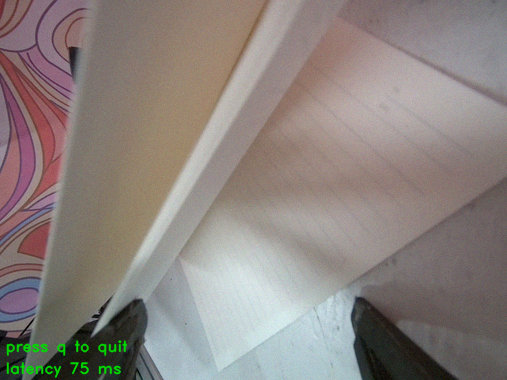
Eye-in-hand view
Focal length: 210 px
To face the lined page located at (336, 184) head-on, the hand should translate 0.041 metres right and 0.043 metres up.
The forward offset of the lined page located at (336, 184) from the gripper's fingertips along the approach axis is 0.034 metres.
